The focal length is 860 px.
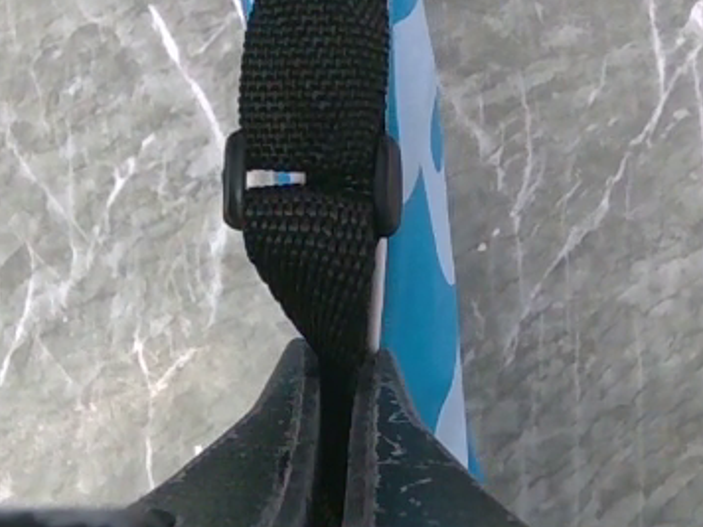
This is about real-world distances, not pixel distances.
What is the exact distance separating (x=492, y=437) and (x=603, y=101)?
0.610 feet

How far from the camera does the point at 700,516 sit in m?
0.438

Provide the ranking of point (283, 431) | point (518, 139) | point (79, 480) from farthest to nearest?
point (518, 139)
point (79, 480)
point (283, 431)

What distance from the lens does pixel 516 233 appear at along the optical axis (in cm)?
44.0

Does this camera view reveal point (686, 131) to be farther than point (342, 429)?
Yes

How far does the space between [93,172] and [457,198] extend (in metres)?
0.182

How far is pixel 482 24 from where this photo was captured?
445 mm

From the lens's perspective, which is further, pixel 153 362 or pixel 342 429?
pixel 153 362

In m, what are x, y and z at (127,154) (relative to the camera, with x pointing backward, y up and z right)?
(-0.426, 0.054, -0.110)

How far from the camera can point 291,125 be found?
0.120 metres

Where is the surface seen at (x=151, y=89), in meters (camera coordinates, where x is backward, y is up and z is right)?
(-0.429, 0.087, -0.099)

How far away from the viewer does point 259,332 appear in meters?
0.426

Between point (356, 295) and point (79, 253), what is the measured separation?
1.076 feet

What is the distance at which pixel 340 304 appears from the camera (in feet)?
0.400

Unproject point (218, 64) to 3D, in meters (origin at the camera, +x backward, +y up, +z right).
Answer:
(-0.433, 0.101, -0.067)

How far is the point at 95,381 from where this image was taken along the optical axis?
41.8 cm

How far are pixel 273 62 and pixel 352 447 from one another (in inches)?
2.20

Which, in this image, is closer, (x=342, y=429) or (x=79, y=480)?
(x=342, y=429)

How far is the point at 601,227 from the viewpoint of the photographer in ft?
1.455

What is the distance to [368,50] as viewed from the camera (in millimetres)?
120

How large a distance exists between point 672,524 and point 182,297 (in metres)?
0.277

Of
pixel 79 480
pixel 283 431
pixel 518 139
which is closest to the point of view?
pixel 283 431

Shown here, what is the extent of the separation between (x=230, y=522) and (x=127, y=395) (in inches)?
14.20
